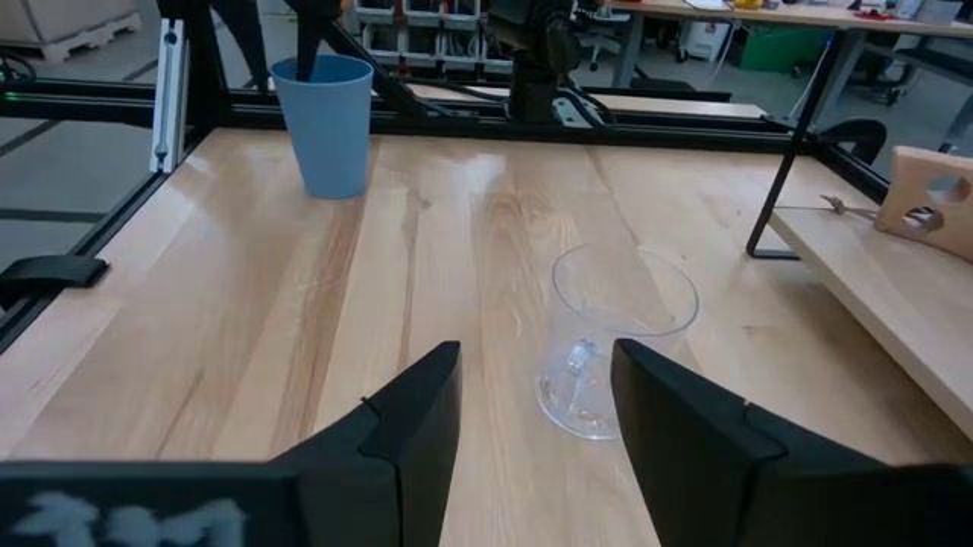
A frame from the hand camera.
**To drag the wooden board at (897, 280) across to the blue cup, does it go up or down in the image?**
up

**In the frame, is the blue cup to the right or to the left of the wooden board at (897, 280)?**
left

